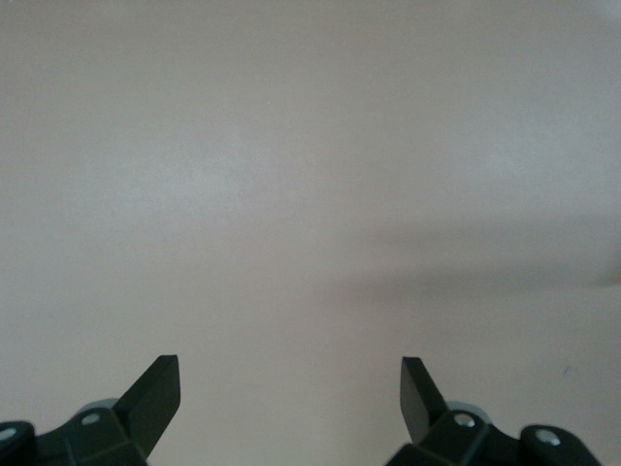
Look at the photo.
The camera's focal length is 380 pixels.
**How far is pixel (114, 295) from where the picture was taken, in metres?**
Close to 0.644 m.

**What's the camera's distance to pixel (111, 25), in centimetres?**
About 60.0 cm from the camera.

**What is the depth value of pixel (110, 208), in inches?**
Around 24.8 in.

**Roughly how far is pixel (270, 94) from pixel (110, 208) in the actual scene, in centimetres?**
~32.8 cm

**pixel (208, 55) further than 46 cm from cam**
yes

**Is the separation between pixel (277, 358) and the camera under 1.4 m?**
yes

